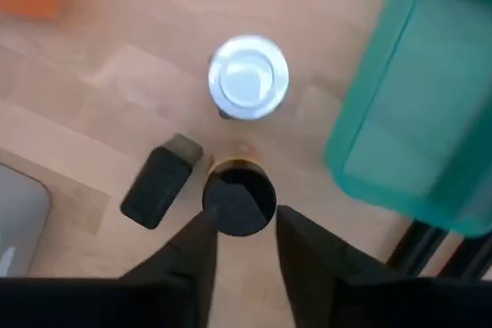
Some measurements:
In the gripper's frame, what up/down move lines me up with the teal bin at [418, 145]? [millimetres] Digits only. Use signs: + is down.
22
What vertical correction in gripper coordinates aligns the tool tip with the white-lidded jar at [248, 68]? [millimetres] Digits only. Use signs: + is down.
-49
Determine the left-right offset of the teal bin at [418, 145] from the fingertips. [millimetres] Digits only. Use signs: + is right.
174
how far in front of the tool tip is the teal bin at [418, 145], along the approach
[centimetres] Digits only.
16.4
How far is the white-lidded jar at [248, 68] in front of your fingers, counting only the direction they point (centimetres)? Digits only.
7.1
